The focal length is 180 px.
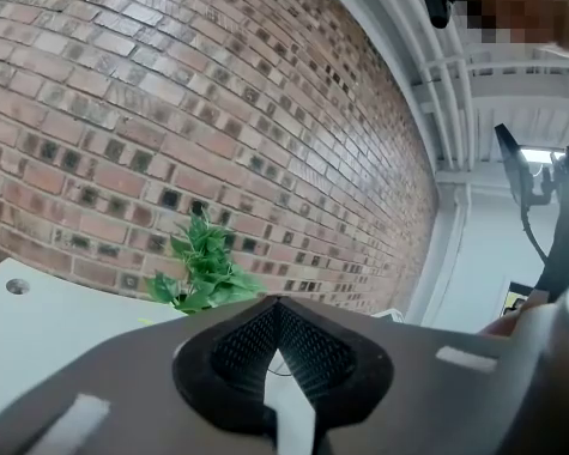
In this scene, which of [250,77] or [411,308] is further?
[411,308]

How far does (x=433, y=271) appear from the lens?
238.3 cm

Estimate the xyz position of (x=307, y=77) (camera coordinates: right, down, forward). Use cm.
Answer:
(9.3, -56.2, 54.9)

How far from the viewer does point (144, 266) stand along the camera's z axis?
38.9 centimetres

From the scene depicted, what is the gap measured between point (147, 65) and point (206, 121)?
0.217 meters

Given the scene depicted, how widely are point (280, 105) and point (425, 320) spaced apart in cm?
318.5

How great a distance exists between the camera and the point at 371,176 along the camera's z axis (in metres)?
0.934

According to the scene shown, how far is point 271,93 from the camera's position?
1.597 feet

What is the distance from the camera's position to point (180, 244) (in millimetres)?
355

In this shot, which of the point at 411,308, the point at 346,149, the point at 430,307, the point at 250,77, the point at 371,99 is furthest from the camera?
the point at 411,308

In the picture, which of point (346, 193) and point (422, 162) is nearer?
point (346, 193)

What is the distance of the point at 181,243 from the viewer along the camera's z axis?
14.05 inches

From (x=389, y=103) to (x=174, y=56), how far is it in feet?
4.136

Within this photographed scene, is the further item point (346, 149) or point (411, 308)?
point (411, 308)

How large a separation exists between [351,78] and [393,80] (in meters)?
0.634

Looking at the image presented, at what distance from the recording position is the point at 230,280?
384 mm

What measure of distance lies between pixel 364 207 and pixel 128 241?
1.015 metres

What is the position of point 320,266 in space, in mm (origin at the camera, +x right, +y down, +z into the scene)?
(163, 177, 810)

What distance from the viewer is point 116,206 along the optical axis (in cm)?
32.2

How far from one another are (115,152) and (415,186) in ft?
6.605

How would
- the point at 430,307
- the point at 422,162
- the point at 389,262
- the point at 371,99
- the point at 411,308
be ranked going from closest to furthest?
the point at 371,99
the point at 389,262
the point at 422,162
the point at 430,307
the point at 411,308

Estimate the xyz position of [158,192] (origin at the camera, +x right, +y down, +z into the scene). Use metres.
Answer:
(-0.305, -0.082, 0.376)

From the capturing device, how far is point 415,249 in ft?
6.127
